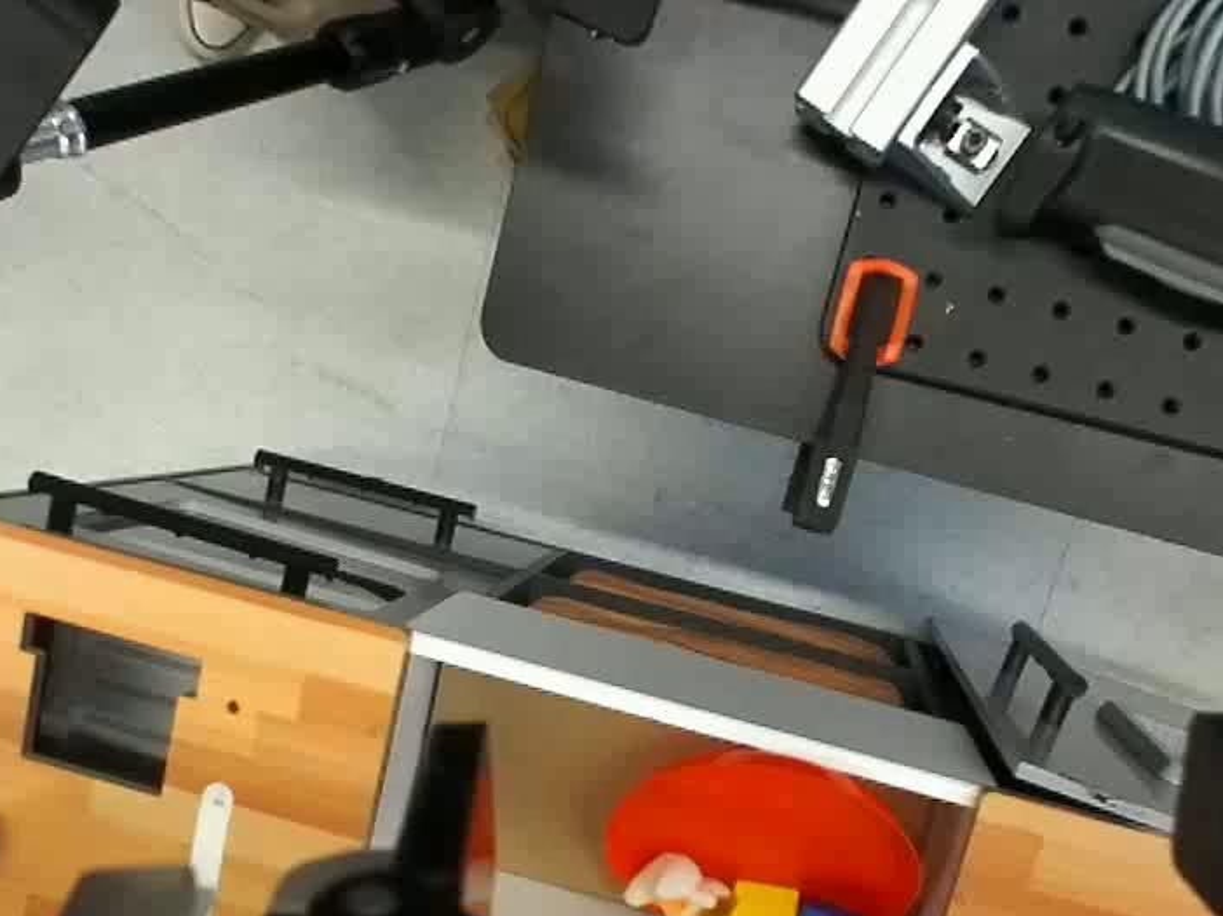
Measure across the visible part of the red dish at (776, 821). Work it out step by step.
Physical span ~ 18.2 cm
Opposite edges: (618, 805), (918, 859)
Span in pixels = sqrt((918 - 618)**2 + (859 - 805)**2) = 305 px
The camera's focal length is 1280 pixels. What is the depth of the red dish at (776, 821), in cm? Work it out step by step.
Depth = focal length * physical span / span in pixels = 1280 * 18.2 / 305 = 76.4 cm
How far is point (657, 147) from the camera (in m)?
0.549
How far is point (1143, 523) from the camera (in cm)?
54.3
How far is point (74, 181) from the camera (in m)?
1.398
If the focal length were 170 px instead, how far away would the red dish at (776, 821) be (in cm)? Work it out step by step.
Depth = focal length * physical span / span in pixels = 170 * 18.2 / 305 = 10.1 cm
